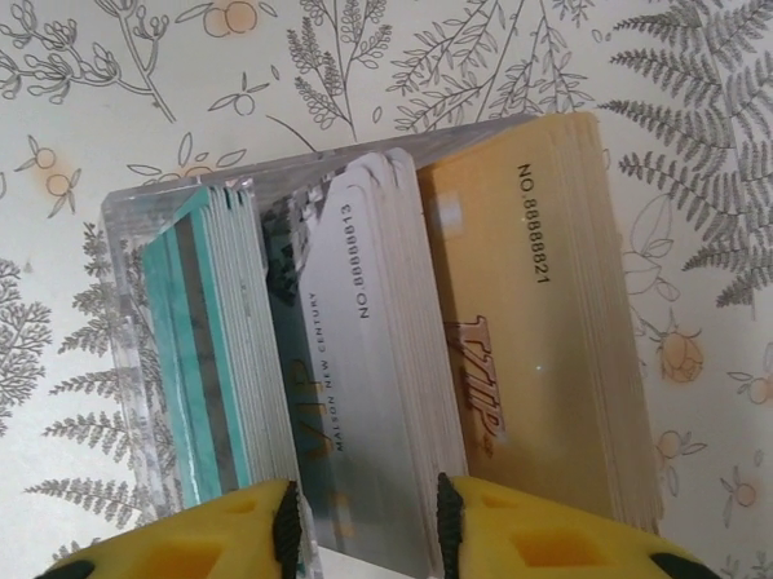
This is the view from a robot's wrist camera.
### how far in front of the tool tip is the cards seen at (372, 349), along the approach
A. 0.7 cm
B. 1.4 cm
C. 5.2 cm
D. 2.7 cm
D. 2.7 cm

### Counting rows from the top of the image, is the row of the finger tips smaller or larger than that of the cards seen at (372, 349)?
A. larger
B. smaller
A. larger

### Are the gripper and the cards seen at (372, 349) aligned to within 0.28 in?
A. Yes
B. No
B. No

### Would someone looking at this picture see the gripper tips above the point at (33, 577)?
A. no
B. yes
B. yes

